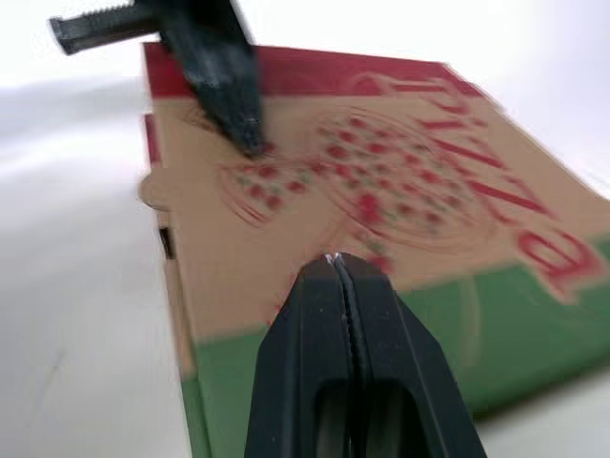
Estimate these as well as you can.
(1) Find the distance between the surface at column 525, row 286 and the camera. Measure in cm.
Solution: ~15.0 centimeters
(2) Estimate how far the surface at column 294, row 239 lies from the surface at column 415, row 287 in the physical scene. Measure in cm.
Solution: ~4.9 centimeters
(3) I want to know how far the surface at column 415, row 287 is from the camera. Measure in cm.
Solution: ~13.9 centimeters
(4) From the camera, how far is the surface at column 218, row 31 in cm?
Solution: ~17.2 centimeters
(5) distance from camera to the surface at column 234, row 205 in cm?
Solution: ~14.7 centimeters
(6) In terms of distance from the camera, does the surface at column 454, row 299 exceed the surface at column 313, row 52? True or false?
Solution: false
(7) Guess how far the surface at column 294, row 239 is from the lens. Measure in cm.
Solution: ~14.3 centimeters
